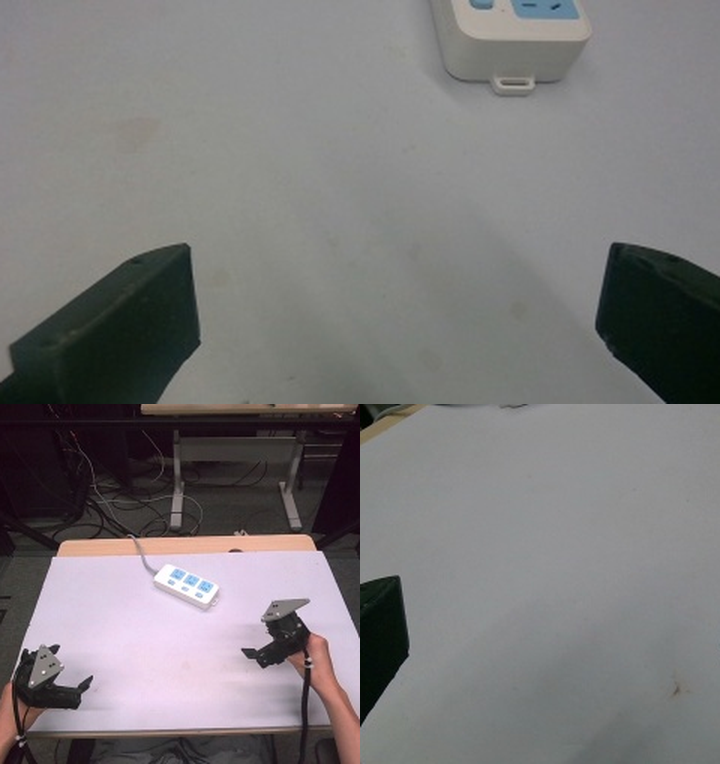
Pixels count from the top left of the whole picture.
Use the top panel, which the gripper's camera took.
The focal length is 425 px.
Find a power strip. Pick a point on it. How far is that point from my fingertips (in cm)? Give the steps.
Where the fingertips would meet: pixel (392, 256), depth ≈ 11.2 cm
Power strip: pixel (516, 31), depth ≈ 20.9 cm
Ahead = object depth - fingertip depth = 20.9 - 11.2 = 9.7 cm
Right of the fingertips ≈ 6.9 cm
Down from the fingertips ≈ -10.6 cm
Distance = √(ahead² + right² + down²) = √(9.7² + 6.9² + (-10.6)²) = 15.9 cm
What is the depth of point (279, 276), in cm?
17.2
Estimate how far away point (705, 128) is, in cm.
22.4
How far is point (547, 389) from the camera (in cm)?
15.7
